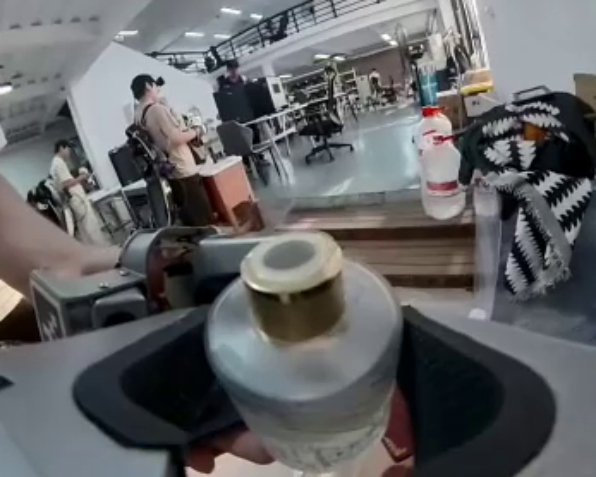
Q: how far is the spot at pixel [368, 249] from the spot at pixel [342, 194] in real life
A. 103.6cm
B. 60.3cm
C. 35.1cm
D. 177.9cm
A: B
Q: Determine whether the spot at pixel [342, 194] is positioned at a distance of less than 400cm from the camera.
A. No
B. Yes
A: B
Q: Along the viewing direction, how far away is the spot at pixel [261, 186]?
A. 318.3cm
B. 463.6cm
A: A
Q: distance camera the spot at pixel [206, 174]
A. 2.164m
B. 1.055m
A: A
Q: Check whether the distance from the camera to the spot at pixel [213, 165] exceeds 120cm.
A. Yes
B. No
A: A
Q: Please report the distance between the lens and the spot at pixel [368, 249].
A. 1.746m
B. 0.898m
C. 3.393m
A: A
